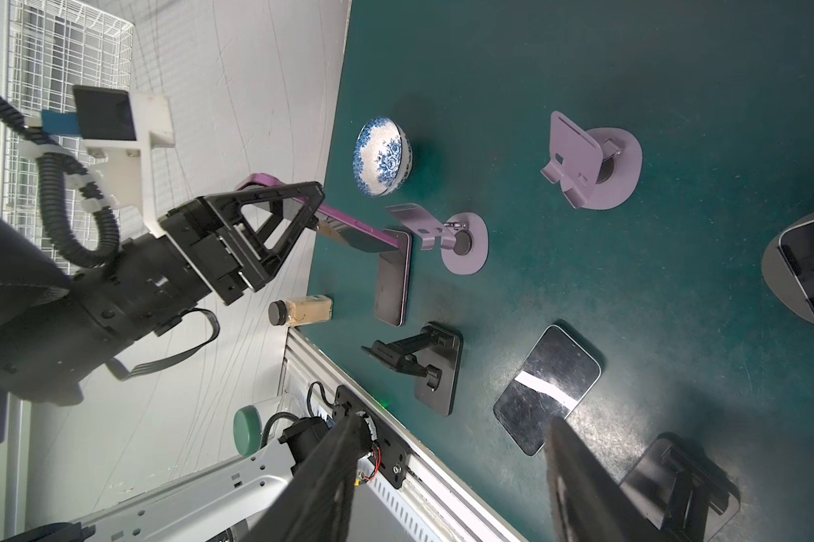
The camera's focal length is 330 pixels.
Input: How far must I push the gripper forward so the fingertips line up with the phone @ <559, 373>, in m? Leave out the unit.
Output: 0.217
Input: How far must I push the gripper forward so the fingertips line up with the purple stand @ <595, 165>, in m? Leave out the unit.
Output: 0.225
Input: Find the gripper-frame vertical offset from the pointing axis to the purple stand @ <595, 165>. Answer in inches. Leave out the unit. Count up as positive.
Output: 0.8
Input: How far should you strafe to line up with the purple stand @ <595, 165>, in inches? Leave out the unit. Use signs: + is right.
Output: 5.0
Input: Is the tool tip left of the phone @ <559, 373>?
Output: Yes.
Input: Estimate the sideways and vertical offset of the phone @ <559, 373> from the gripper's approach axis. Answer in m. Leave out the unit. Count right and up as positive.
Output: 0.128, -0.198
